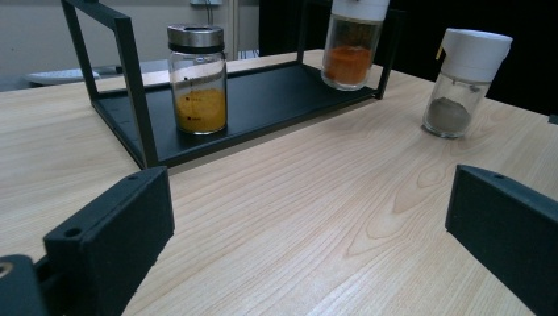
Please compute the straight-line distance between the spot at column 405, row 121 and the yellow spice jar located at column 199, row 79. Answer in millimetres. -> 335
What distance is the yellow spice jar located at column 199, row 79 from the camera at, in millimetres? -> 337
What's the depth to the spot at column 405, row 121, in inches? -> 18.6
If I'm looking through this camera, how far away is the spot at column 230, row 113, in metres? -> 0.426
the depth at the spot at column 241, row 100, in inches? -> 18.6
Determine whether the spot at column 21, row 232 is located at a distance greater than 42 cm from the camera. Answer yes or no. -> no
